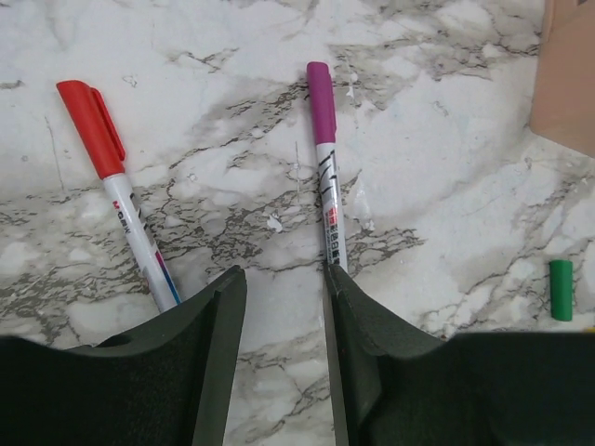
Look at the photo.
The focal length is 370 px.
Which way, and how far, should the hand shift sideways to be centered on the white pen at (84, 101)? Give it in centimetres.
left 8.2 cm
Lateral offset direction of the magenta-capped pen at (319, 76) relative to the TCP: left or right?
right
